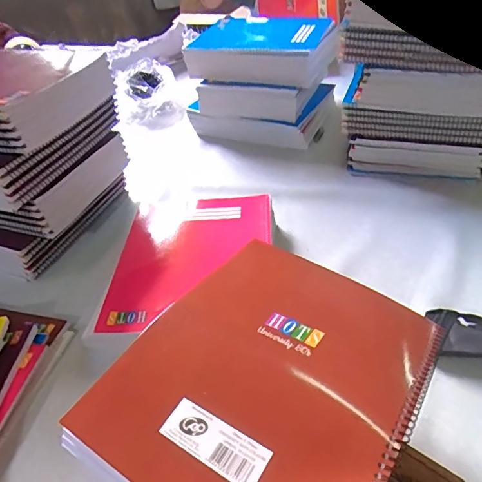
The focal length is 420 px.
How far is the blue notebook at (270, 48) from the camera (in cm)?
82.0
